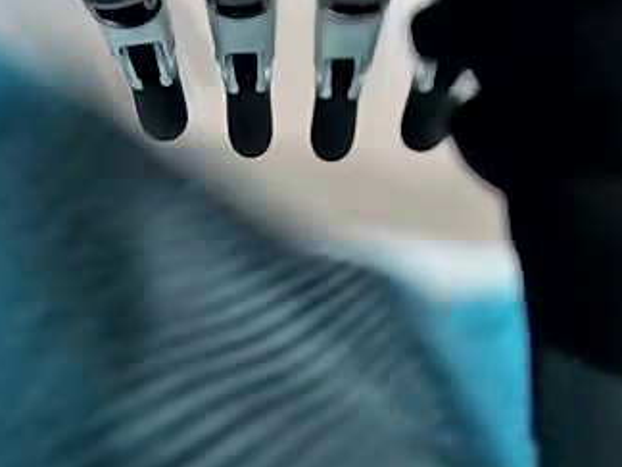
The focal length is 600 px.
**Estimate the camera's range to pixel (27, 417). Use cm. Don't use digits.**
eight centimetres

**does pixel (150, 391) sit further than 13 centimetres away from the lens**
no

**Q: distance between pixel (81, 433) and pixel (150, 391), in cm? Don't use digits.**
one centimetre

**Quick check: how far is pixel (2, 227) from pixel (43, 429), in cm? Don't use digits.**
five centimetres

